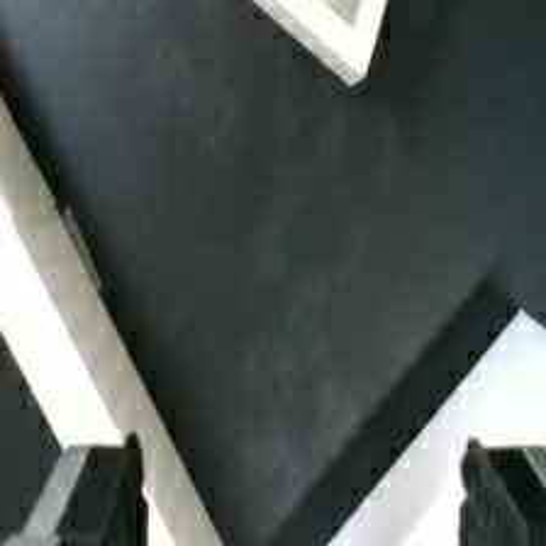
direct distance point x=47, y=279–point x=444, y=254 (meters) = 0.166
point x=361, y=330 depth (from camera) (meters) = 0.177
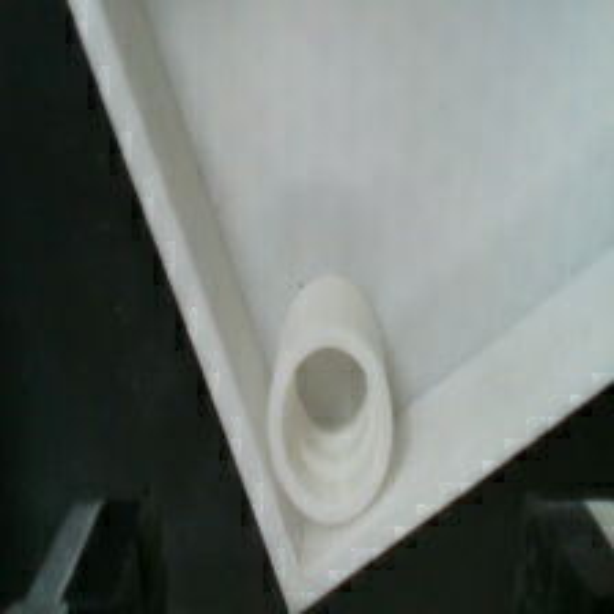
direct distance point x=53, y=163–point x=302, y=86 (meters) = 0.078
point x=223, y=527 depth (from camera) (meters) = 0.154
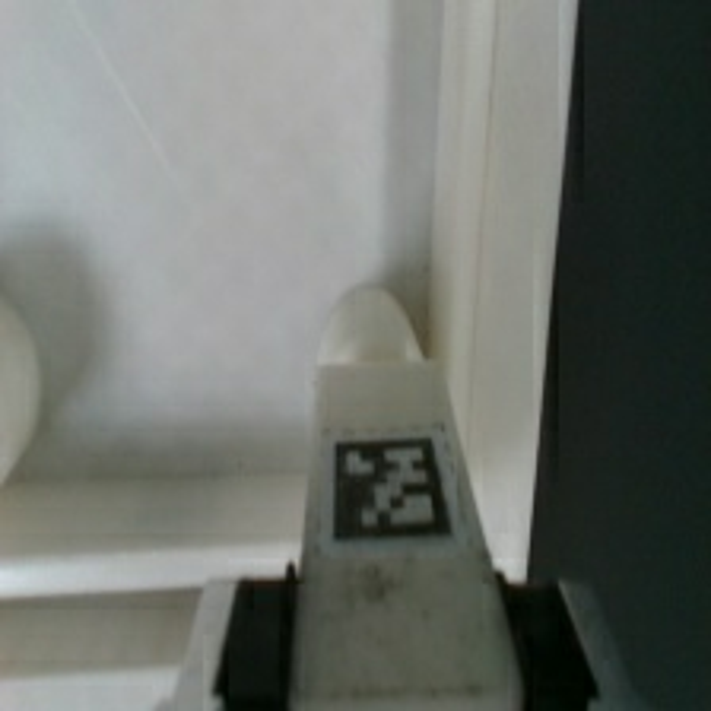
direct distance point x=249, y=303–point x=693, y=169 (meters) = 0.146
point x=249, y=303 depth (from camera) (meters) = 0.153
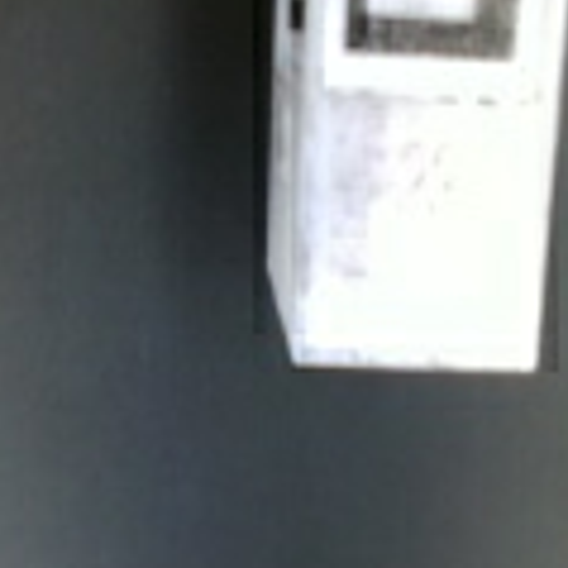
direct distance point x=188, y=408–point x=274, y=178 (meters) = 0.026
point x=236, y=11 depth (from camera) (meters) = 0.113
